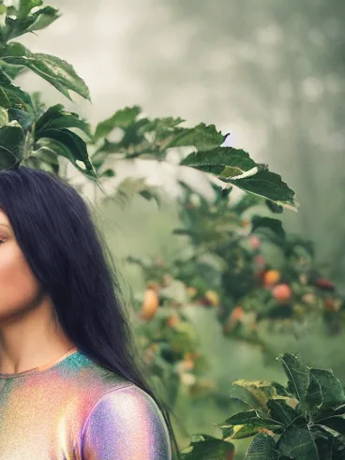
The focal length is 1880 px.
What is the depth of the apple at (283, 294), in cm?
355.5
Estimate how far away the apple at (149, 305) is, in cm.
352.0
